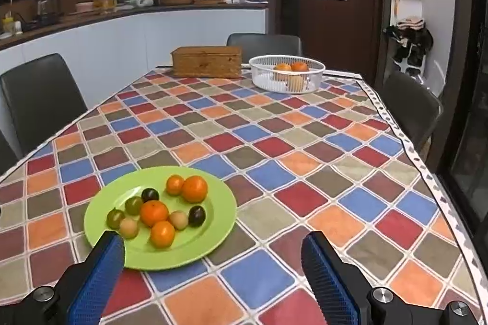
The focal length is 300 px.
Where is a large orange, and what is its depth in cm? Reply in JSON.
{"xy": [154, 211], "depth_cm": 38.9}
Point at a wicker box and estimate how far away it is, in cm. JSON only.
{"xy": [214, 62], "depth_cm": 103.6}
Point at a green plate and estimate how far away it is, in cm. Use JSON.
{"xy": [191, 243], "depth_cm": 36.7}
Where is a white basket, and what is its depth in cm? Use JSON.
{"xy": [265, 77], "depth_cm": 90.1}
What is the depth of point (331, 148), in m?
0.590
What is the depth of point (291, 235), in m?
0.387
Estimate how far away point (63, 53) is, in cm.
127.2
